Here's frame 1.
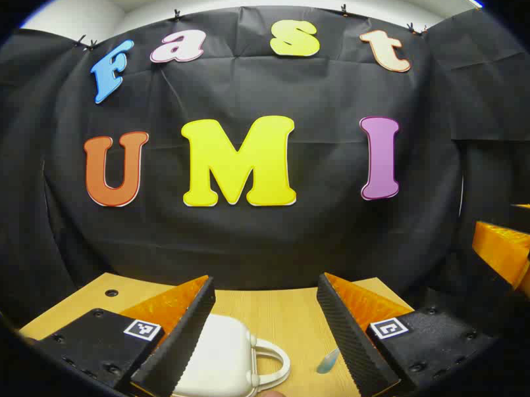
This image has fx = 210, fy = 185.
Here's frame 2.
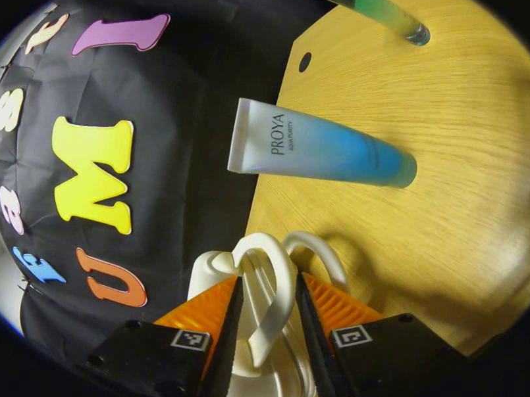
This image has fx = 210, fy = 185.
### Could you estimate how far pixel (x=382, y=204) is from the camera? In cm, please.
16.4 cm.

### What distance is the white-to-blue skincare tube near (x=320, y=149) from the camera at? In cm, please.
10.1 cm.

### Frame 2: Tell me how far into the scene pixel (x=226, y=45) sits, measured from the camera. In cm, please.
39.1 cm.

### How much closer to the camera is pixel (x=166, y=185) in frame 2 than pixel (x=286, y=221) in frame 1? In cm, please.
11.4 cm.

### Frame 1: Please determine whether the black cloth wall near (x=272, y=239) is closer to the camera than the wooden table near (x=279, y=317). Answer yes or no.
No.

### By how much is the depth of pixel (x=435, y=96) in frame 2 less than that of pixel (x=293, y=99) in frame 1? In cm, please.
44.8 cm.

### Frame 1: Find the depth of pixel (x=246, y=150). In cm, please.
56.6 cm.

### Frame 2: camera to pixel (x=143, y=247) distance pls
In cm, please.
52.1 cm.

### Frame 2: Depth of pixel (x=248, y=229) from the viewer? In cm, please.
55.8 cm.

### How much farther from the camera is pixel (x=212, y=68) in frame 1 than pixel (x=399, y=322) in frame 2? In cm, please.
47.8 cm.

